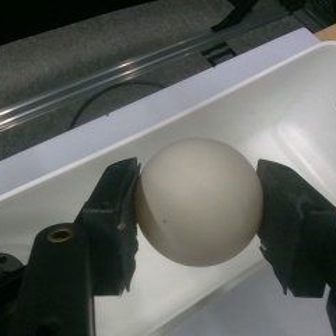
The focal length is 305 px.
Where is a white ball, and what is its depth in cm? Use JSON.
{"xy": [196, 200], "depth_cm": 8.1}
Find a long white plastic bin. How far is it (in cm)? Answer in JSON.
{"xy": [317, 77], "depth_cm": 22.8}
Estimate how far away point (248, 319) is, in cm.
21.6
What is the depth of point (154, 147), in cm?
19.6
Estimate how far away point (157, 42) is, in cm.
124.5
